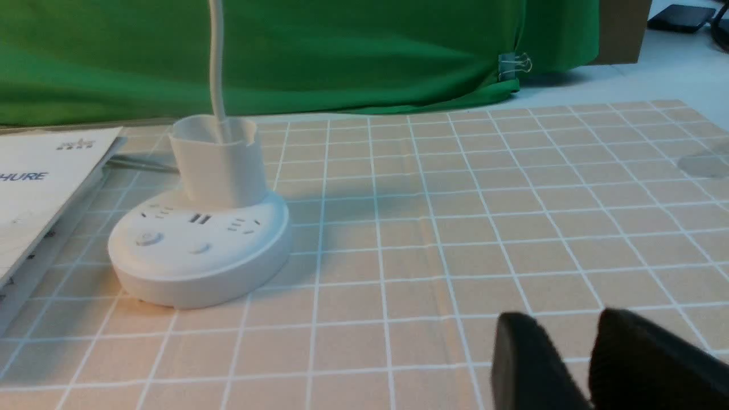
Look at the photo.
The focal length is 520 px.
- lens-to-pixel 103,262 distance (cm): 40
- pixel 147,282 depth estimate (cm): 35
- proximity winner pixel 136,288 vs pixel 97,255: pixel 136,288
